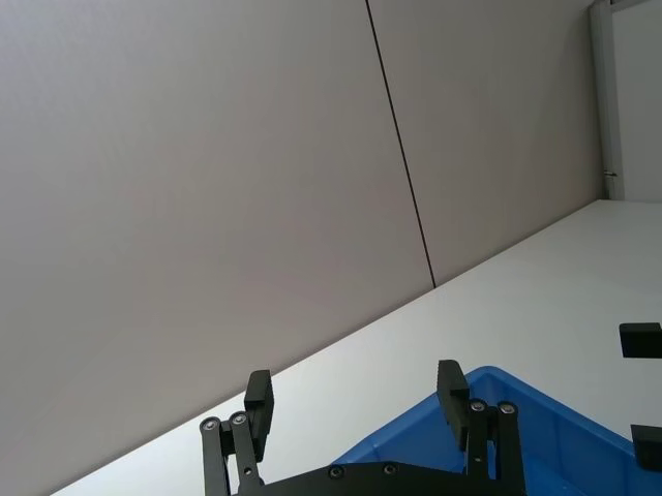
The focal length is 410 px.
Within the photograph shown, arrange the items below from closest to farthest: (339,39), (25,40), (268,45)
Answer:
1. (25,40)
2. (268,45)
3. (339,39)

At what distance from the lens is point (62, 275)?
413 millimetres

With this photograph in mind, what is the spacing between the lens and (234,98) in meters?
0.472

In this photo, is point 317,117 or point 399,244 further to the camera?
point 399,244

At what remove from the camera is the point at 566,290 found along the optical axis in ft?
1.762

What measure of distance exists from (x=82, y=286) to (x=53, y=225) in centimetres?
6.8

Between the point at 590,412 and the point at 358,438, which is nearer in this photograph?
the point at 590,412

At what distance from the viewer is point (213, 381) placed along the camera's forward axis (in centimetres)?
50.7

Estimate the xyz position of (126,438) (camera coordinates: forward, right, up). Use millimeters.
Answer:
(466, -238, -227)

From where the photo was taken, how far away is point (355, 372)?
0.496m

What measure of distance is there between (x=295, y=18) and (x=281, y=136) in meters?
0.143

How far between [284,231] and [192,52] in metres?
0.230

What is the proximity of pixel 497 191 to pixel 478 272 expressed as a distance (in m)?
0.139

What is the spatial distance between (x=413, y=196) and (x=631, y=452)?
1.363ft

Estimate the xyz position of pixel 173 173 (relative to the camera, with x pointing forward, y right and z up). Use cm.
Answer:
(45.4, -17.8, 7.7)

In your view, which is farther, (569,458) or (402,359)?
(402,359)

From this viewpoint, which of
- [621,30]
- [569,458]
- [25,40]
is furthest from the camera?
[621,30]

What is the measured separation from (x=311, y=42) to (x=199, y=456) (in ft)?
1.623

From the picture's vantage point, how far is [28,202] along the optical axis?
15.57 inches

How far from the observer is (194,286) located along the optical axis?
47.9 centimetres

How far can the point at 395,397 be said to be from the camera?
1.440 ft

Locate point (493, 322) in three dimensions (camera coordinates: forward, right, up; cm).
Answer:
(51.7, 20.5, -10.3)

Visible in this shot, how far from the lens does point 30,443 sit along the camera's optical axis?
42.0 centimetres
